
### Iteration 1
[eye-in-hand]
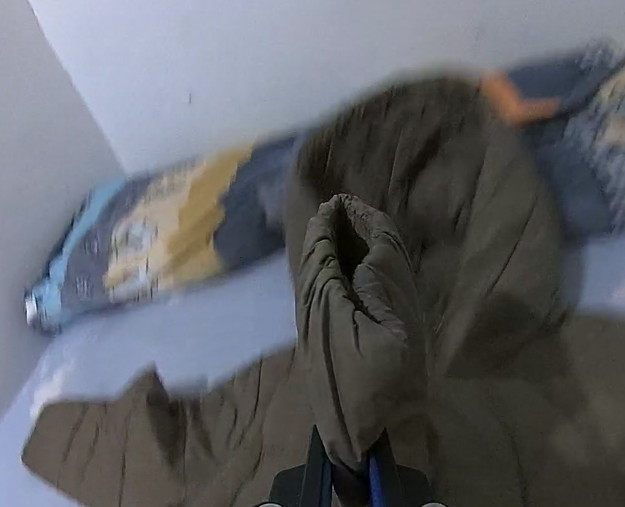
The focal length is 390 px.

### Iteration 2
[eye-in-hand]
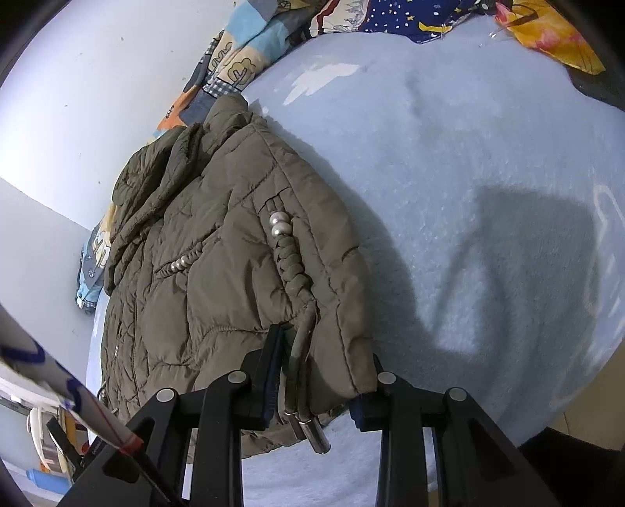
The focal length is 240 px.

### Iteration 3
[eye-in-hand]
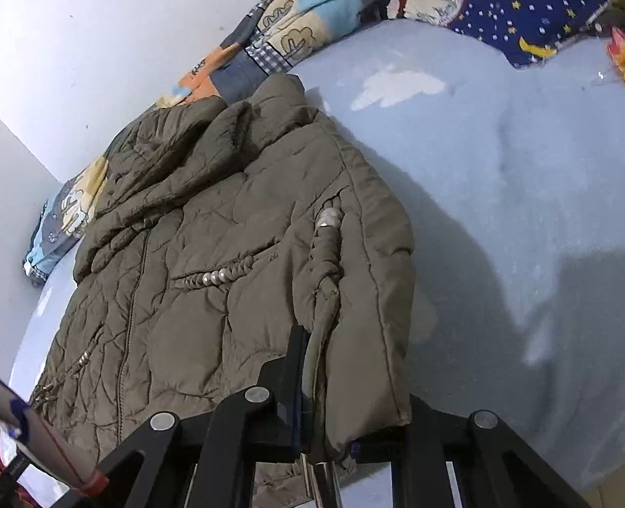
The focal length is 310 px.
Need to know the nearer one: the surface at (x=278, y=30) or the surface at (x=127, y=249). From the camera's viewpoint, the closer of the surface at (x=278, y=30) and the surface at (x=127, y=249) is the surface at (x=127, y=249).
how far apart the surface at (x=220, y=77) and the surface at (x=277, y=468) The surface at (x=220, y=77) and the surface at (x=277, y=468) are 79.6 cm apart.
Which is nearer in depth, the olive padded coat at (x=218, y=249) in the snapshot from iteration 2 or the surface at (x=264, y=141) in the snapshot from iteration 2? Of the olive padded coat at (x=218, y=249) in the snapshot from iteration 2 and the surface at (x=264, y=141) in the snapshot from iteration 2, the camera is closer to the olive padded coat at (x=218, y=249) in the snapshot from iteration 2.
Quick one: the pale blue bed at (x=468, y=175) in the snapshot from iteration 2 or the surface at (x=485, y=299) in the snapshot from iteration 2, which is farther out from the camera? Comparing the pale blue bed at (x=468, y=175) in the snapshot from iteration 2 and the surface at (x=485, y=299) in the snapshot from iteration 2, the more distant object is the pale blue bed at (x=468, y=175) in the snapshot from iteration 2.
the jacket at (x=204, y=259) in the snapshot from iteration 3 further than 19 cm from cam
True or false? True
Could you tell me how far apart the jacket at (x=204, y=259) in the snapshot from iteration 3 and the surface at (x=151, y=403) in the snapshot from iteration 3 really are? The estimated distance from the surface at (x=151, y=403) in the snapshot from iteration 3 to the jacket at (x=204, y=259) in the snapshot from iteration 3 is 13.0 cm.
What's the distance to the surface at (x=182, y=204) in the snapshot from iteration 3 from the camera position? In camera coordinates, the surface at (x=182, y=204) in the snapshot from iteration 3 has a depth of 35.5 cm.
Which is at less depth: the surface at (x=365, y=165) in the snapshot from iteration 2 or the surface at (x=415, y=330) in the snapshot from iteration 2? Of the surface at (x=415, y=330) in the snapshot from iteration 2 and the surface at (x=365, y=165) in the snapshot from iteration 2, the one nearer the lens is the surface at (x=415, y=330) in the snapshot from iteration 2.
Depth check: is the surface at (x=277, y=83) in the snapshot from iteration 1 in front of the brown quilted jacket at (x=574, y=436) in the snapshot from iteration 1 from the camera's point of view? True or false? False
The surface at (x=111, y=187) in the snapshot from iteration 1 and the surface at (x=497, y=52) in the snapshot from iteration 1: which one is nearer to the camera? Between the surface at (x=497, y=52) in the snapshot from iteration 1 and the surface at (x=111, y=187) in the snapshot from iteration 1, the nearer to the camera turns out to be the surface at (x=497, y=52) in the snapshot from iteration 1.
